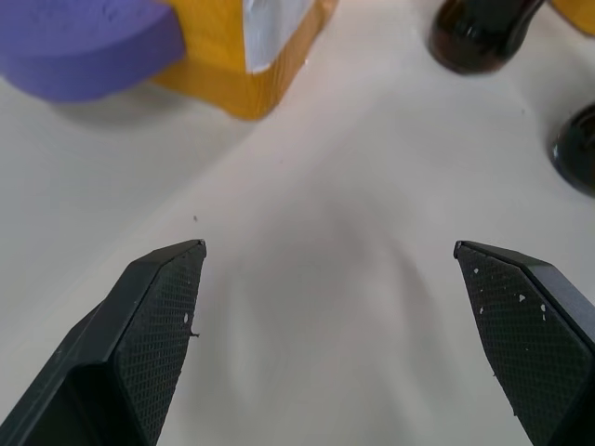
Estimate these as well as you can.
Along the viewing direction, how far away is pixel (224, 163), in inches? About 7.1 in.
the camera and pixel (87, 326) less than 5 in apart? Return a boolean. true
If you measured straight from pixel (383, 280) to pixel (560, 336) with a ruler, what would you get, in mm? ~97 mm
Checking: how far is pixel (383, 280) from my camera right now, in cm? Looks like 16.0 cm.
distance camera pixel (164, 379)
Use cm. 7.2 cm.
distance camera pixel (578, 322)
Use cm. Roughly 6.1 cm from the viewpoint.
